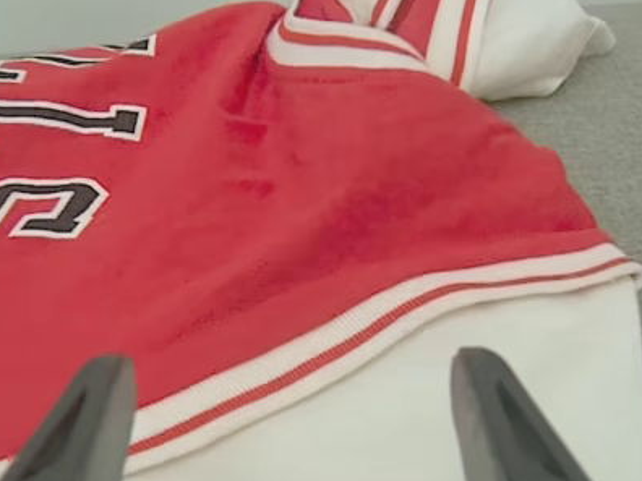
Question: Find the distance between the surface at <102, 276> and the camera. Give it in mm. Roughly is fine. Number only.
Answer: 208

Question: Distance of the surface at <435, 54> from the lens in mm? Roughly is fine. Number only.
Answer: 265

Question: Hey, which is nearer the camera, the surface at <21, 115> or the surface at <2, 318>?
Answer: surface at <2, 318>

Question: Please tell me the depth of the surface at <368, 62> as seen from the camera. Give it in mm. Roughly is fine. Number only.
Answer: 237

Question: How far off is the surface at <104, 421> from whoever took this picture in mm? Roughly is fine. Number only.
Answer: 95

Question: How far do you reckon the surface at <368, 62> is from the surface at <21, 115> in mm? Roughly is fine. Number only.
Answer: 108

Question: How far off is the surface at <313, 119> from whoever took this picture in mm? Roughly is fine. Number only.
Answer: 226

